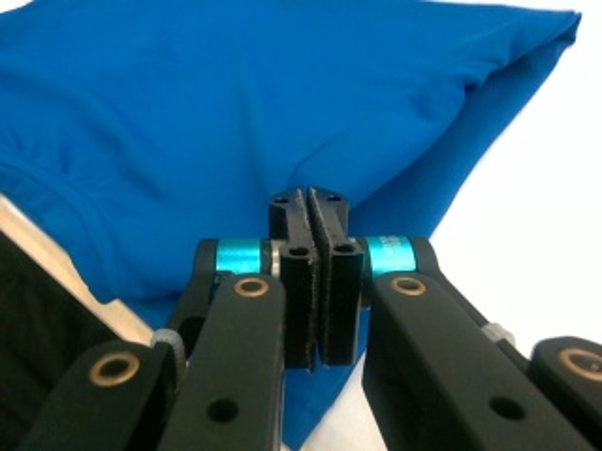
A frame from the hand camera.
The distance from the camera to the point at <412, 228> is 20.8 centimetres.
Of the point at <269, 162> and the point at <290, 267>, the more distant from the viewpoint is the point at <269, 162>.
A straight line from the point at <333, 307> to the point at <290, 267> would be 1.4 centimetres long.
Comparing how far the point at <160, 220> and the point at <333, 307> are from the camera, the farther is the point at <160, 220>.
In the comparison between the point at <121, 62> and the point at <401, 342>, the closer to the camera is the point at <401, 342>.
